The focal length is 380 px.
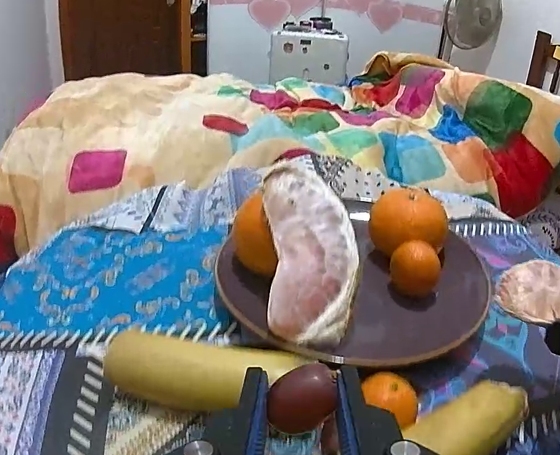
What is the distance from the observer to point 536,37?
1310mm

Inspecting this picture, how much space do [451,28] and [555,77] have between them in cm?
53.5

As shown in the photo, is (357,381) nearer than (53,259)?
Yes

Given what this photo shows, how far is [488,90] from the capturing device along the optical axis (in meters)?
0.698

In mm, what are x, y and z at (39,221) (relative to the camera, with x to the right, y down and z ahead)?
(-382, -23, 518)

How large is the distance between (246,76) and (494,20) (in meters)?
1.353

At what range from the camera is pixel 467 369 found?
201mm

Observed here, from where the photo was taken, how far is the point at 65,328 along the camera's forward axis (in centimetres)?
23.1

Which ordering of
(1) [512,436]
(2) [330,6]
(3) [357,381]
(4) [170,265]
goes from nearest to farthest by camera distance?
1. (3) [357,381]
2. (1) [512,436]
3. (4) [170,265]
4. (2) [330,6]

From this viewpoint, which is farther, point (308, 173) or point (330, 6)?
point (330, 6)

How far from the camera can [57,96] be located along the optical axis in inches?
26.30

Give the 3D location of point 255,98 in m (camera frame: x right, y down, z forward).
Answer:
(-0.066, -0.330, 0.931)

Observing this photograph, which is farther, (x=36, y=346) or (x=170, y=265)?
(x=170, y=265)

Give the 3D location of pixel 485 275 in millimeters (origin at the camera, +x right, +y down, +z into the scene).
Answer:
(149, 31, 245)

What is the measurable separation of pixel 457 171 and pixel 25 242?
0.727 metres

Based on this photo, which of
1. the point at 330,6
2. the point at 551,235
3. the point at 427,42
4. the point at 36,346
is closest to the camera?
the point at 36,346

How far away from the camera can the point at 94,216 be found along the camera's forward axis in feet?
1.480

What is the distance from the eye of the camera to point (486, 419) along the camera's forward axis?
0.453 feet

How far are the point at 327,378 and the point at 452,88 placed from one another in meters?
0.858

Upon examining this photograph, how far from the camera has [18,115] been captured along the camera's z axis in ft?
5.772

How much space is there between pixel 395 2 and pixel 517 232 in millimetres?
2048

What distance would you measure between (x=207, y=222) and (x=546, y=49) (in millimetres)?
1701

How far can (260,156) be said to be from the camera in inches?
20.01
